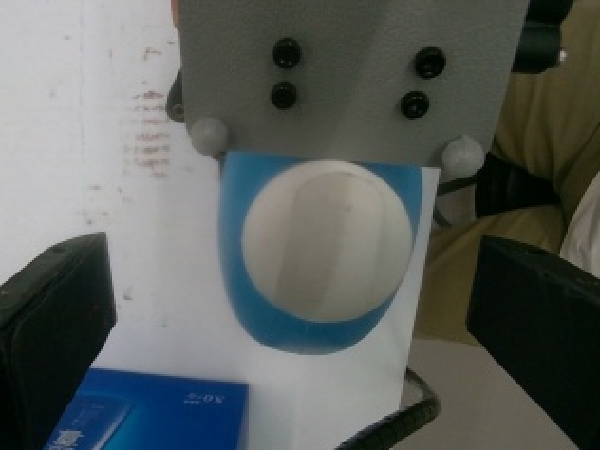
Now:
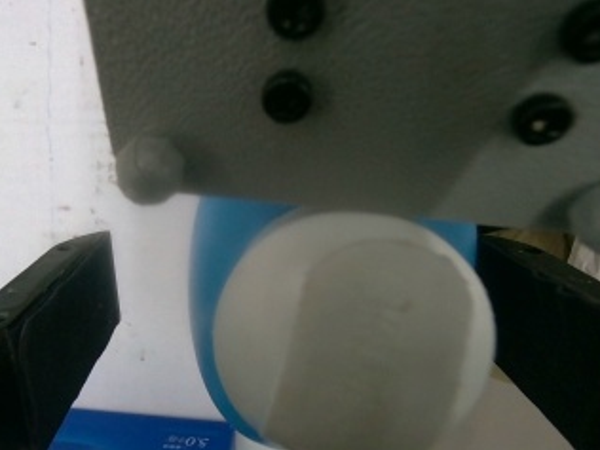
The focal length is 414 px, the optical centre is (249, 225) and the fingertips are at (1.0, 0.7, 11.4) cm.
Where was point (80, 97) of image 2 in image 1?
[109, 87]
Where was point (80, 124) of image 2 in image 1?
[109, 111]
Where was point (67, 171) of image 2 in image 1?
[97, 154]
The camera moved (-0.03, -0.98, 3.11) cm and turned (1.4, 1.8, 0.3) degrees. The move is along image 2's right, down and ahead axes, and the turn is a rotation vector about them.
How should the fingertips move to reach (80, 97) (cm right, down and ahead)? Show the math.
Same point in image 1: (109, 87)
Lens distortion: small
Without the rotation = (109, 87) rotated by (-1.4, -1.8, -0.3) degrees = (95, 97)
Shift in x = 95 - 80 = 15 px
Pixels from centre = 95 - 249 = -154 px
Depth = (focal length * move right - pixels from centre * move ahead) / shift = (414 * (-0.03) - (-154) * 3.11) / 15 = (-12.42 - (-478.94)) / 15 = 466.52 / 15 = 31.1 cm
Right of the camera = (x - centre x) * depth / focal length = (80 - 249) * 31.1 / 414 = -12.7 cm
Down from the camera = (y - centre y) * depth / focal length = (97 - 225) * 31.1 / 414 = -9.6 cm
From the fingertips = (right, down, depth) - fingertips = (-12.7, -9.6, 31.1) - (1.0, 0.7, 11.4) = (-13.7, -10.3, 19.7) cm
Between the fingers? no
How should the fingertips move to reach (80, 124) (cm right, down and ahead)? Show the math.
Same point in image 1: (109, 111)
Lens distortion: small
Without the rotation = (109, 111) rotated by (-1.4, -1.8, -0.3) degrees = (95, 121)
Shift in x = 95 - 80 = 15 px
Pixels from centre = 95 - 249 = -154 px
Depth = (focal length * move right - pixels from centre * move ahead) / shift = (414 * (-0.03) - (-154) * 3.11) / 15 = (-12.42 - (-478.94)) / 15 = 466.52 / 15 = 31.1 cm
Right of the camera = (x - centre x) * depth / focal length = (80 - 249) * 31.1 / 414 = -12.7 cm
Down from the camera = (y - centre y) * depth / focal length = (124 - 225) * 31.1 / 414 = -7.6 cm
From the fingertips = (right, down, depth) - fingertips = (-12.7, -7.6, 31.1) - (1.0, 0.7, 11.4) = (-13.7, -8.3, 19.7) cm
Between the fingers? no
